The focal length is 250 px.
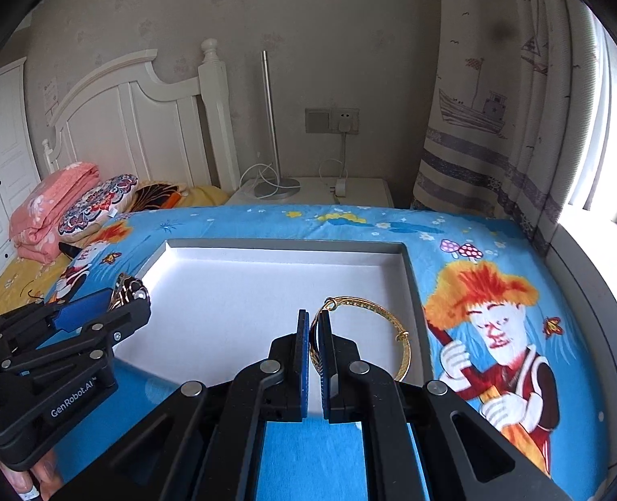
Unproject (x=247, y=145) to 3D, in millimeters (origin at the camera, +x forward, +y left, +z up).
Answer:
(835, 223, 384)

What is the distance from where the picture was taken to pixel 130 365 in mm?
152

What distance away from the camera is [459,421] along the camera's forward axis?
46mm

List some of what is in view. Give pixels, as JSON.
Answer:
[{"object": "gold bangle", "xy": [373, 313]}]

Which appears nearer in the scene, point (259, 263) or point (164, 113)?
point (259, 263)

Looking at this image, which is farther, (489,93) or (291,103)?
(291,103)

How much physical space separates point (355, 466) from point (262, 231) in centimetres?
29.1

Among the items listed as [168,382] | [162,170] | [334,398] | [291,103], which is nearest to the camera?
[334,398]

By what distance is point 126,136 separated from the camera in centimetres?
79.8

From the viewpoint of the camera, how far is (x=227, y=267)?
0.280 m

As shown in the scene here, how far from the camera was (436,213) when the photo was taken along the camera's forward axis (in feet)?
1.166

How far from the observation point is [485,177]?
0.436 meters

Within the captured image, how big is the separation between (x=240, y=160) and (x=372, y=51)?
24.20 inches

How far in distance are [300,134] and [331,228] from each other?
594 millimetres

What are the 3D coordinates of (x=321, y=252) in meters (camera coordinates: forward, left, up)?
(0.267, -0.014, -0.002)

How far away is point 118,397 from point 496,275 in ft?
1.411

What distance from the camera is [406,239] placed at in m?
0.305

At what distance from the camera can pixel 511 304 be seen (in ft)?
0.670
